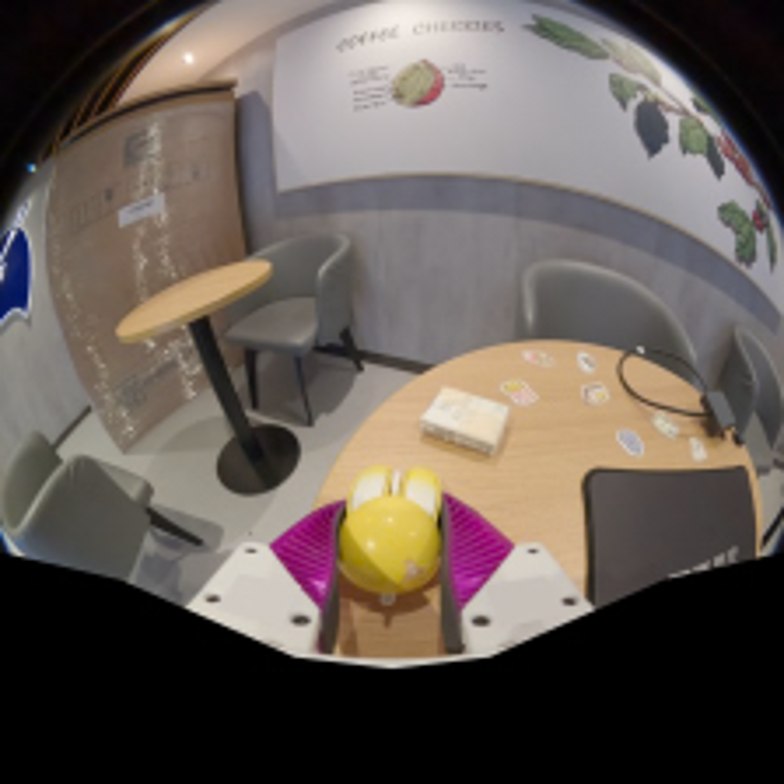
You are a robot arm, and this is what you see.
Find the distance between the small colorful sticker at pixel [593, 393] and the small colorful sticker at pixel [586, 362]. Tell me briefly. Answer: Approximately 0.069 meters.
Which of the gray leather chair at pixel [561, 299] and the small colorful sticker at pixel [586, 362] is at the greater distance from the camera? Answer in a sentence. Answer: The gray leather chair is further away.
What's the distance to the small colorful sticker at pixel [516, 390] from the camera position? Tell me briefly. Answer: Around 0.301 meters.
